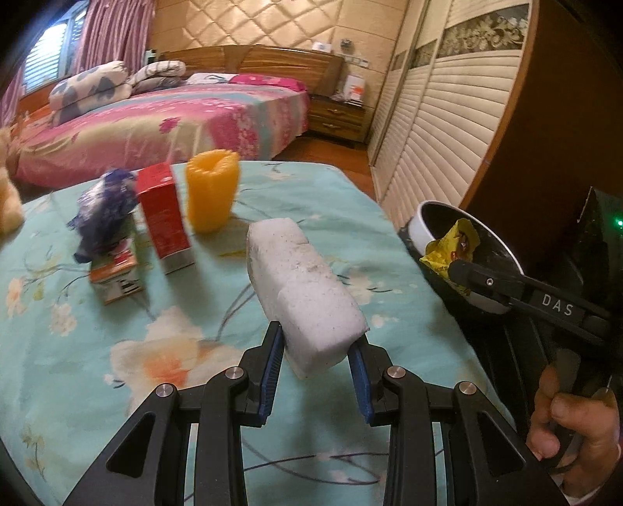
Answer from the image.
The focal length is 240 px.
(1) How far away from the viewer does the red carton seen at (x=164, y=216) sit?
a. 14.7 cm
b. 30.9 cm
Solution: a
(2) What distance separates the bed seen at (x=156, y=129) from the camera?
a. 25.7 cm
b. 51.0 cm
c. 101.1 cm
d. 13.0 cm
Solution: b
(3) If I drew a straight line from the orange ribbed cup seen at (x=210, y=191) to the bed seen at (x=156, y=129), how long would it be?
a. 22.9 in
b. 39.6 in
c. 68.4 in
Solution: a
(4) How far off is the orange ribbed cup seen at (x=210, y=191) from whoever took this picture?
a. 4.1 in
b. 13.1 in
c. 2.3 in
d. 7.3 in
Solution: d
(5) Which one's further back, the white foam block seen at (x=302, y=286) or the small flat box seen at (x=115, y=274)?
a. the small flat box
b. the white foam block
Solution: a
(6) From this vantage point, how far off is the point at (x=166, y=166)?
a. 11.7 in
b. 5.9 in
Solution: b
